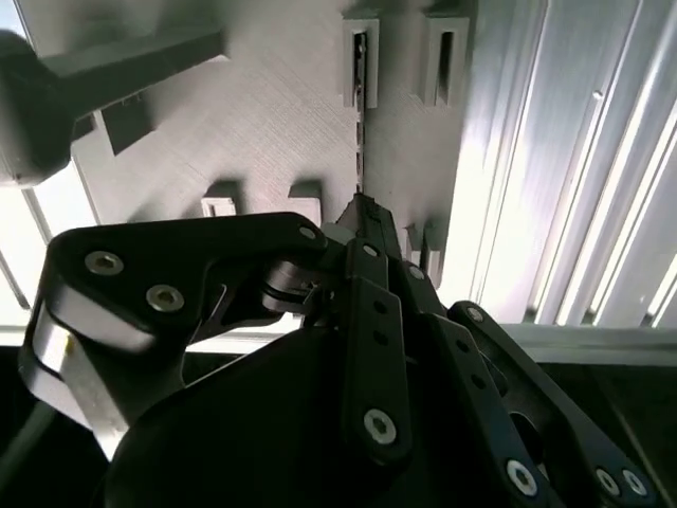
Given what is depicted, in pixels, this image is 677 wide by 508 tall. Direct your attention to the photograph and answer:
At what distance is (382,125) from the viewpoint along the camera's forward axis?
0.211 m

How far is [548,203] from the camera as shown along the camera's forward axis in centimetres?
23.6

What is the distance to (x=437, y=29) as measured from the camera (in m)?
0.166

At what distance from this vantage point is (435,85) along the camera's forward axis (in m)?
0.177

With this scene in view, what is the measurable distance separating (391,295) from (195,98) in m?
0.159

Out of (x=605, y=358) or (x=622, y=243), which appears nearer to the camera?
(x=622, y=243)

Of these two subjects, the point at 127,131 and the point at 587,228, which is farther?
the point at 587,228

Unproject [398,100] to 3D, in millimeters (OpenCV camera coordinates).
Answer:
(30, -74, 204)

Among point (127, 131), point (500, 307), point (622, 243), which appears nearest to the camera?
point (127, 131)

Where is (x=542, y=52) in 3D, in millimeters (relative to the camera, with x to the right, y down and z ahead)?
(96, -93, 195)

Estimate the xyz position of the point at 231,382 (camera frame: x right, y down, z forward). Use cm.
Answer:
(-1.8, 2.2, 7.0)

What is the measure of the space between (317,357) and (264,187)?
16.3 cm

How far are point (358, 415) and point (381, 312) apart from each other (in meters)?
0.034

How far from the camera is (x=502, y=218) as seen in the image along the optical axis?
0.794ft

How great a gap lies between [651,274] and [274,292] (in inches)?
10.13

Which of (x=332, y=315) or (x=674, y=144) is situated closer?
(x=332, y=315)

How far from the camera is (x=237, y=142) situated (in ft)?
0.718

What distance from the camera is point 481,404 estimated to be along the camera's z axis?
0.079m

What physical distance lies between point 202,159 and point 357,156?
0.084m

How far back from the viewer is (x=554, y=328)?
11.24 inches

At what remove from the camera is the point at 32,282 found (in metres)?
0.287

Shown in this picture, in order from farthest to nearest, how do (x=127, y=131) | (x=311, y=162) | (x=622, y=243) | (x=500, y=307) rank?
(x=500, y=307) > (x=622, y=243) > (x=311, y=162) > (x=127, y=131)

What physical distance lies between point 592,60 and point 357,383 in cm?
20.5
